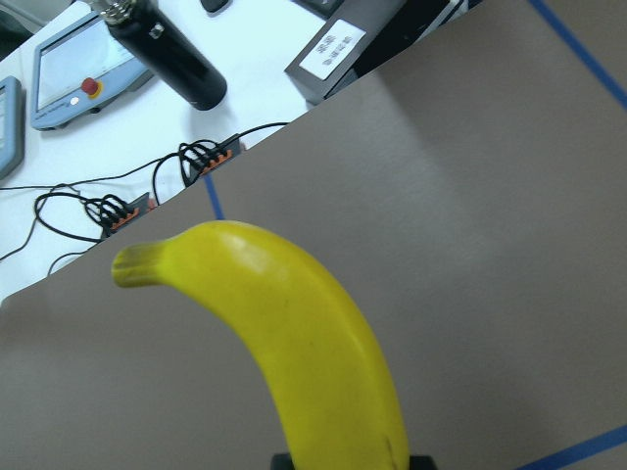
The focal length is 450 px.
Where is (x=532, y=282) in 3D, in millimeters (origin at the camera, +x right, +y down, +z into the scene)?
(181, 41, 374)

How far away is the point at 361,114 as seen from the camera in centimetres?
48.8

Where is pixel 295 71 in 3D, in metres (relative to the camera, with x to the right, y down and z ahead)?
(-0.024, -0.212, 0.593)

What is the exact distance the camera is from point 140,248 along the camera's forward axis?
0.608 feet

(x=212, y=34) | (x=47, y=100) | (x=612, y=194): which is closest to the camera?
(x=612, y=194)

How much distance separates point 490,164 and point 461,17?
0.576 ft

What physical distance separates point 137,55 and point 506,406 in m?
0.621

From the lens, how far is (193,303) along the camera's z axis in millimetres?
499

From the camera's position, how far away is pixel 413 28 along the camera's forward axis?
22.97 inches

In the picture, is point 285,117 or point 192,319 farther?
point 285,117

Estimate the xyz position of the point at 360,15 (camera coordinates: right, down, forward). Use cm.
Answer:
(5.9, -28.0, 57.9)

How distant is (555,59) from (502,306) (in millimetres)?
240

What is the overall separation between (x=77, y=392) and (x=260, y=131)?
1.352 ft

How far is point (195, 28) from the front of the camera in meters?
0.802

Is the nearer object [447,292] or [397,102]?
[447,292]

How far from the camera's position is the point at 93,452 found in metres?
0.491

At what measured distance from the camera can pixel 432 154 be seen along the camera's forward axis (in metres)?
0.442

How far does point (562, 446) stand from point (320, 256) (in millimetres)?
255

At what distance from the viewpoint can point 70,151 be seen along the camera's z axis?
84.0cm

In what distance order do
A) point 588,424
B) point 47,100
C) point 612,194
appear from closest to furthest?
point 588,424 < point 612,194 < point 47,100

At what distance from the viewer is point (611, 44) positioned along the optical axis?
40.7 cm

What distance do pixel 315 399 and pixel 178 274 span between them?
0.227ft

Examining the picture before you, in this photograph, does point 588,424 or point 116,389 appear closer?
point 588,424
